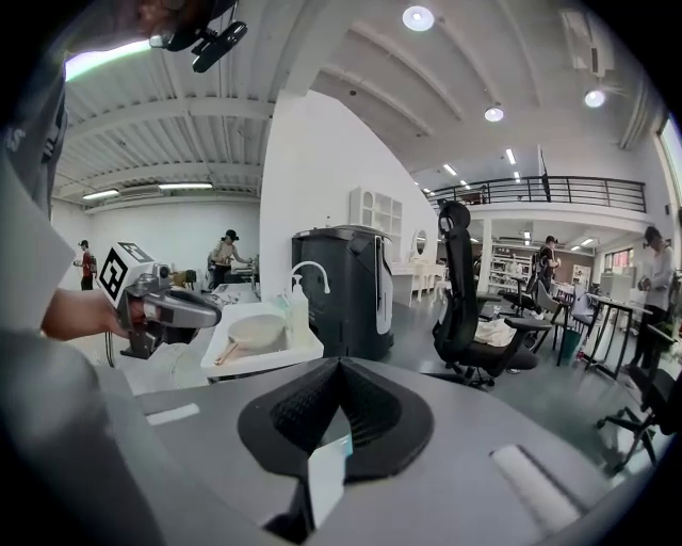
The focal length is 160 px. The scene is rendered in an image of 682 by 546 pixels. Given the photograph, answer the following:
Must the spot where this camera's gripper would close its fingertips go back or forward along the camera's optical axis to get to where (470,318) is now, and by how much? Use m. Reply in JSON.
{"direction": "forward", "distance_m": 0.512}

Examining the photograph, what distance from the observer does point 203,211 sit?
338.1 centimetres

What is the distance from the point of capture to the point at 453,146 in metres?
4.10

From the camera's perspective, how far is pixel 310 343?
2.237 feet

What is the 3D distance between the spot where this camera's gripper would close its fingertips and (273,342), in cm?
78.0

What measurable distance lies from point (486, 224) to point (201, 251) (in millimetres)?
8128

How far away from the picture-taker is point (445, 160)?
449.2 centimetres

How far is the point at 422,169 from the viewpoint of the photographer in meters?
5.25

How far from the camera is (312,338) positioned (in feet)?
2.32

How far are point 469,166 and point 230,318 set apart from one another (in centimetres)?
845.3

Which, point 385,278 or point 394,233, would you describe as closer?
point 385,278

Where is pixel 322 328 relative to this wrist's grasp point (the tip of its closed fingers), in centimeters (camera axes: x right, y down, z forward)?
(-10.7, 29.0, 96.6)

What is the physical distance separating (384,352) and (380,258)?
0.81 m

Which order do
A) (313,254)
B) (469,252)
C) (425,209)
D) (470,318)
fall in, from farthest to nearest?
(425,209) → (313,254) → (470,318) → (469,252)

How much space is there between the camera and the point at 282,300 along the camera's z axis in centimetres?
108.9

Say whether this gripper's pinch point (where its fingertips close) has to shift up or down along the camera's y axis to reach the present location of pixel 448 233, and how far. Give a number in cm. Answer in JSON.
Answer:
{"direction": "up", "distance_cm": 29.5}

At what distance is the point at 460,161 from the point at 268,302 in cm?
782.2

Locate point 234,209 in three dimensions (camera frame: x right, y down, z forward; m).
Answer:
(-2.843, -1.891, 3.783)

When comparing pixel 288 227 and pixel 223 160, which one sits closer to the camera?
pixel 288 227

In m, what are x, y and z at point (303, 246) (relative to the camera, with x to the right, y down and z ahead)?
(-0.286, -0.253, 1.256)

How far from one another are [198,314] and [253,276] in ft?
5.18

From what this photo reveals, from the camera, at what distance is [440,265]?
3.30 meters

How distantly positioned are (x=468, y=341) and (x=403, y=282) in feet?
7.35

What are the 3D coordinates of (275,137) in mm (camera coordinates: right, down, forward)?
(-505, -1126, 993)

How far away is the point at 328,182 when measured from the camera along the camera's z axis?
2.03 m

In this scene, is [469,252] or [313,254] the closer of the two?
[469,252]

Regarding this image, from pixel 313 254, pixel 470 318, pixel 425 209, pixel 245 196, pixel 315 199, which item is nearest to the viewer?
pixel 470 318
